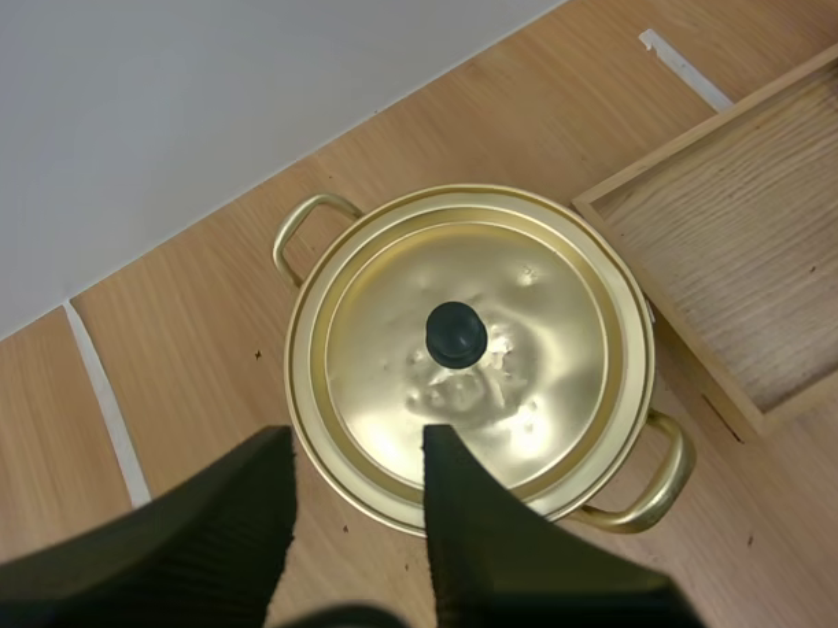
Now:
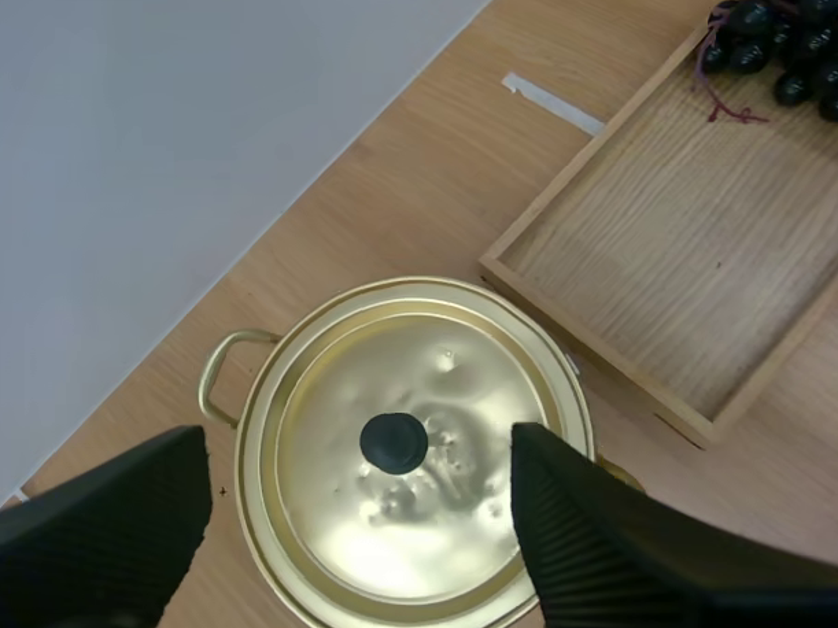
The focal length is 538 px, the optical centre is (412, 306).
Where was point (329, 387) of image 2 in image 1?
[400, 272]
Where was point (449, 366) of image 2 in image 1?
[526, 283]
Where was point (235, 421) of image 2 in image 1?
[300, 280]
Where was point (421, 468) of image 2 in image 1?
[473, 368]
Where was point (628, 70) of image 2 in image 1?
[775, 56]
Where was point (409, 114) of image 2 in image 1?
[534, 45]
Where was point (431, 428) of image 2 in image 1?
[493, 334]
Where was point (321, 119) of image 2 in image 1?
[450, 23]
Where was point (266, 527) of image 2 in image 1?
[306, 385]
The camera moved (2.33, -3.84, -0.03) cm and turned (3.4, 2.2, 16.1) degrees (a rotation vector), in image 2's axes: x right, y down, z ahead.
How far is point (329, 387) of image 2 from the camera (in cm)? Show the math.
In image 1: (400, 272)
Lens distortion: small
With the camera's turn undone = (400, 272) rotated by (-3.4, -2.2, -16.1) degrees = (375, 311)
Shift in y = 311 - 387 = -76 px
Pixels from centre = 311 - 306 = 5 px
Depth = (focal length × move down - pixels from centre × move ahead) / shift = (538 × (-3.84) - 5 × (-0.03)) / (-76) = (-2065.92 - (-0.15)) / (-76) = -2065.77 / (-76) = 27.2 cm
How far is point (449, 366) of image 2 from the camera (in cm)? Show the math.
In image 1: (526, 283)
Lens distortion: small
With the camera's turn undone = (526, 283) rotated by (-3.4, -2.2, -16.1) degrees = (498, 287)
Shift in y = 287 - 366 = -79 px
Pixels from centre = 287 - 306 = -19 px
Depth = (focal length × move down - pixels from centre × move ahead) / shift = (538 × (-3.84) - (-19) × (-0.03)) / (-79) = (-2065.92 - 0.57) / (-79) = -2066.49 / (-79) = 26.2 cm
